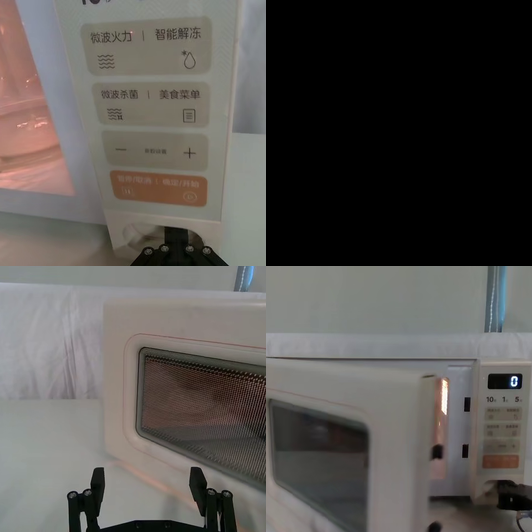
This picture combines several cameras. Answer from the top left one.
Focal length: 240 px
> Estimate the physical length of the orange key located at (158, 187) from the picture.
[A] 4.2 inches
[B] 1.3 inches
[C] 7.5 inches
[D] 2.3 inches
D
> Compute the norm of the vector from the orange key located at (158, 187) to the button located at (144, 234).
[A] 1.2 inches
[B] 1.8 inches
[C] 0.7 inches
B
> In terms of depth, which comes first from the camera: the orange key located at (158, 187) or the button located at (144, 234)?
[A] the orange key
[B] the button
A
